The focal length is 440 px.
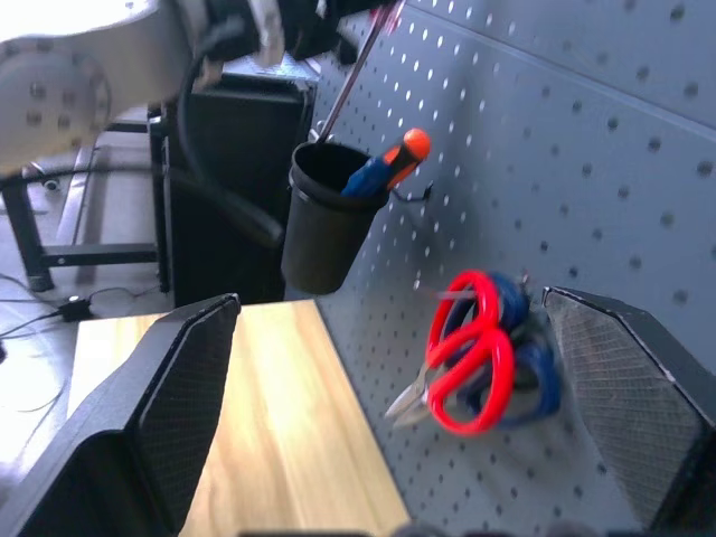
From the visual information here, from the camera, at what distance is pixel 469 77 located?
300 millimetres

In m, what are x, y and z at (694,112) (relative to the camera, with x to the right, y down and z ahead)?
(0.137, -0.063, 0.176)

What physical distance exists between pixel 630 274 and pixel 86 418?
0.221 m

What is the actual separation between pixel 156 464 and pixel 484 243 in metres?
0.261

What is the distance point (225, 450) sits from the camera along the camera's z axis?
428 mm

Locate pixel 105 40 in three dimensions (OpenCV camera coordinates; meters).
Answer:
(-0.106, -0.098, 0.186)

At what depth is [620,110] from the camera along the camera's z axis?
0.666 feet

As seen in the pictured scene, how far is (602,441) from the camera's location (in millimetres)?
82

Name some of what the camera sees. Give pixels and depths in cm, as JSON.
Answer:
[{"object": "red scissors", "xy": [474, 358], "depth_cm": 23.3}]

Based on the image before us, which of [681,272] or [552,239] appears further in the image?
[552,239]

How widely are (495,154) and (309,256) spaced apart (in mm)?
166

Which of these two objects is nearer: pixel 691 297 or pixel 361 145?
pixel 691 297

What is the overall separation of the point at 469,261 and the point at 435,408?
107mm

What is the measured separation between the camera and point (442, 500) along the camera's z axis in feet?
1.181

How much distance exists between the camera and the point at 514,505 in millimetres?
282

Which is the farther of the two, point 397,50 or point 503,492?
point 397,50

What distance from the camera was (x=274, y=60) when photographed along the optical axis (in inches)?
9.43

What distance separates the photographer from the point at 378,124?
1.388ft
